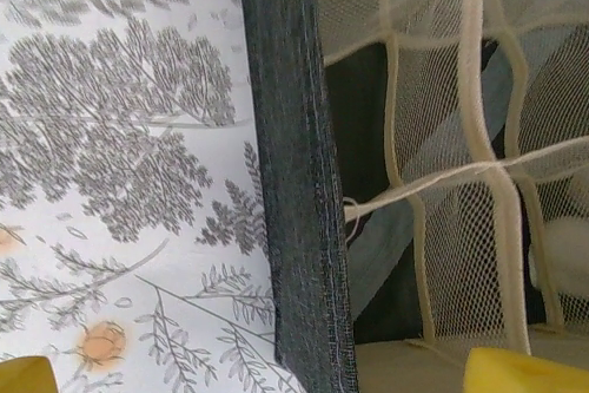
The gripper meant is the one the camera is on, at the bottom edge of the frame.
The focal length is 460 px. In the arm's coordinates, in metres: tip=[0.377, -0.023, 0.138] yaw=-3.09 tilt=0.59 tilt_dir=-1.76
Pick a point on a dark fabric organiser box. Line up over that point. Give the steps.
Dark fabric organiser box: pixel (295, 91)
Going straight down, the gripper lands at: (212, 312)
Error right in the image ≈ 0.020 m
Error up in the image ≈ 0.075 m
Image right, in the arm's axes = (cos(yaw), sin(yaw)) = (cos(-3.09), sin(-3.09)) = (-0.999, -0.052)
Image up, in the arm's axes = (-sin(yaw), cos(yaw)) = (0.052, -0.999)
Move = error right * image right + error up * image up = 0.020 * (-0.999, -0.052) + 0.075 * (0.052, -0.999) = (-0.016, -0.076) m
Goal = tip + move = (0.377, -0.023) + (-0.016, -0.076) = (0.361, -0.099) m
Length of the move = sqrt((-0.016)^2 + (-0.076)^2) = 0.078 m
Lined up already (within 0.02 m)? 0.078 >= 0.02, so no
